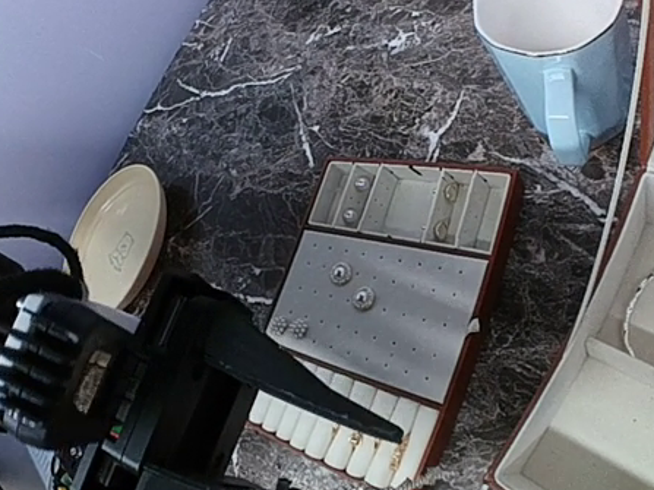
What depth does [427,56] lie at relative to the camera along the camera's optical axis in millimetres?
404

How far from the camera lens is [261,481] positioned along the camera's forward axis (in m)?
0.339

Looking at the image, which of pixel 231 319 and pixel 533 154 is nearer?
pixel 231 319

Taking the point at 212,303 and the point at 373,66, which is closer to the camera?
the point at 212,303

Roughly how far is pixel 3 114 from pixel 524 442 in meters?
0.690

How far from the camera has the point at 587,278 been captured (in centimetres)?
27.0

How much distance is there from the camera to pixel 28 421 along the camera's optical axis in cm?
9.2

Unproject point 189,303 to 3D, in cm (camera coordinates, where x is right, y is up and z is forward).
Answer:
(-5.1, -2.2, 18.2)

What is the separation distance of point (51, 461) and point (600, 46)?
0.640 metres

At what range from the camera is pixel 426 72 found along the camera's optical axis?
397 millimetres

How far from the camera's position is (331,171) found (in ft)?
1.270

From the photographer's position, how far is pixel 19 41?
552 millimetres

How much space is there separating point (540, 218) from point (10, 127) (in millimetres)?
645

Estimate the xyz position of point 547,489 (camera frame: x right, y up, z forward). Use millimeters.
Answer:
(125, -132, 236)

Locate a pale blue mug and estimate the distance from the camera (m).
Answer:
[555,35], 0.268 m

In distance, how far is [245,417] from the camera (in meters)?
0.214

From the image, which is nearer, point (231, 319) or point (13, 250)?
point (231, 319)

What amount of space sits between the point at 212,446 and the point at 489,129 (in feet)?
0.916

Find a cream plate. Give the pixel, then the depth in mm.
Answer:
(120, 237), 564 mm

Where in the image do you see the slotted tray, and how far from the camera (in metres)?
(401, 328), 0.302 metres
